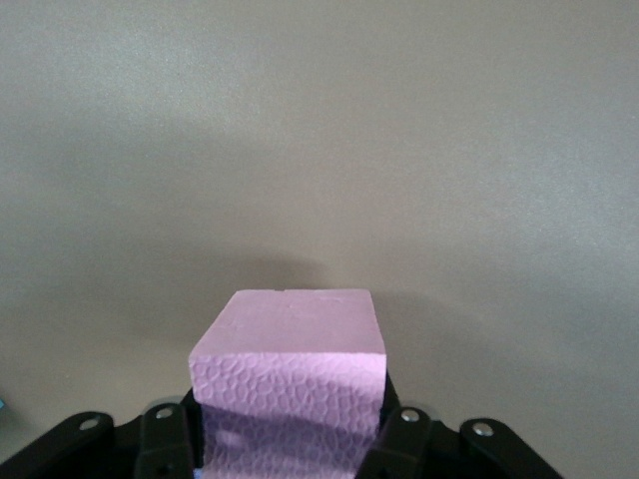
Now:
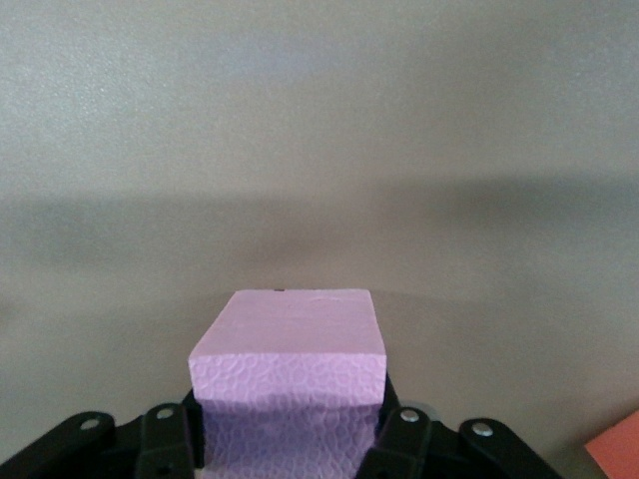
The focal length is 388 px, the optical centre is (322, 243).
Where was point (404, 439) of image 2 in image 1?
on the gripper
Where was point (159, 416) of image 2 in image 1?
on the gripper
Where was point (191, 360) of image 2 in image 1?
moved
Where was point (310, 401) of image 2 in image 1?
moved
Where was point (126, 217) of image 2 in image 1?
out of view
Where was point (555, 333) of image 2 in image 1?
out of view
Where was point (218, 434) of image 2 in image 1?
moved
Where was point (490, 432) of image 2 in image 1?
on the gripper
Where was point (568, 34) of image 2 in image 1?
out of view
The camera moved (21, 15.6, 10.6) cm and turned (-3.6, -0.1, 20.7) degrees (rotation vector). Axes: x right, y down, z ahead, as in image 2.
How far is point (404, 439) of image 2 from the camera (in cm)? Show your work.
In image 1: it moves with the camera, so can't triangulate
Estimated depth ≈ 10.0 cm
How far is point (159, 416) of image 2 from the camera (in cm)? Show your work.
In image 1: it moves with the camera, so can't triangulate
Estimated depth ≈ 11.1 cm
